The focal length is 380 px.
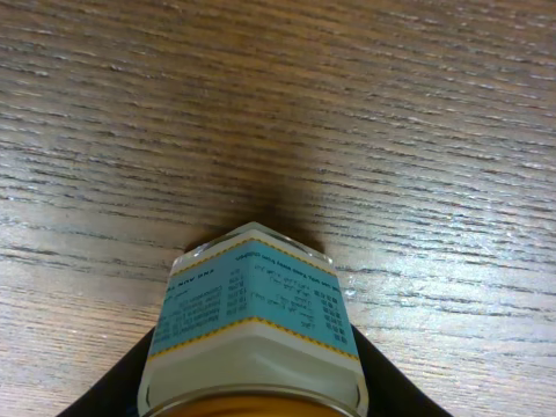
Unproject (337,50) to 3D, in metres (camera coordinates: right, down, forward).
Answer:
(0.011, -0.028, 0.068)

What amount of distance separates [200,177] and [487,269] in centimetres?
7.4

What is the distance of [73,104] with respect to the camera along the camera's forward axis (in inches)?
2.79

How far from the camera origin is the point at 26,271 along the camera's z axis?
3.63 inches

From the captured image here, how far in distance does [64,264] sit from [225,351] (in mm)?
55

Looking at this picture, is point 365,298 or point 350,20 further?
point 365,298

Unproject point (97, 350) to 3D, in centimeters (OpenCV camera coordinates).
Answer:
(-5.4, 4.3, 10.9)

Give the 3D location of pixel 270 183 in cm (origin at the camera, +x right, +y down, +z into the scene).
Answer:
(-0.2, -0.5, 8.2)

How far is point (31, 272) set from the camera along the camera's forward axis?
92mm

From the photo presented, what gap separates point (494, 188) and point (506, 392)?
8.1cm

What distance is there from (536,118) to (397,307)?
0.06 m

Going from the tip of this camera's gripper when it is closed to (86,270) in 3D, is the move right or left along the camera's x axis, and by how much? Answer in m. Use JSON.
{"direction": "left", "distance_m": 0.042}

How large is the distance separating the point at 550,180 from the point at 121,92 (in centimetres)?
9.1

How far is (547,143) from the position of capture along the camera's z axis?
0.260 feet

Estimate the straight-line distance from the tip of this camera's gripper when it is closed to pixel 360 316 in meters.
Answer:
0.03

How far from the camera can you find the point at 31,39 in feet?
0.21

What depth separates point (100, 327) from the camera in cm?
10.4

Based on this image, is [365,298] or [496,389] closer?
[365,298]

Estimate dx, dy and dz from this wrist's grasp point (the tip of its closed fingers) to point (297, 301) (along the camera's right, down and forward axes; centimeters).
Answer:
(1.0, -1.6, -2.3)

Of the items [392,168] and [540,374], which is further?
[540,374]

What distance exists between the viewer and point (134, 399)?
2.45 inches

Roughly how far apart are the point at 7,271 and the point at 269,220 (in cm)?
6.9

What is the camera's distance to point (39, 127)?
0.239 feet

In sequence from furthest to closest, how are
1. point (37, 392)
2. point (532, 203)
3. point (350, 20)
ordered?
point (37, 392) → point (532, 203) → point (350, 20)

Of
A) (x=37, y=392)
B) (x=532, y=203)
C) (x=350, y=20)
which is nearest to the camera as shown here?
(x=350, y=20)

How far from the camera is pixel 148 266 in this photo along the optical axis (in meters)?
0.09

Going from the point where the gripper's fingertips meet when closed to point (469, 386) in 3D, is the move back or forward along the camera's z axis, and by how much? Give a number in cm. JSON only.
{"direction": "forward", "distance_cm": 2.8}
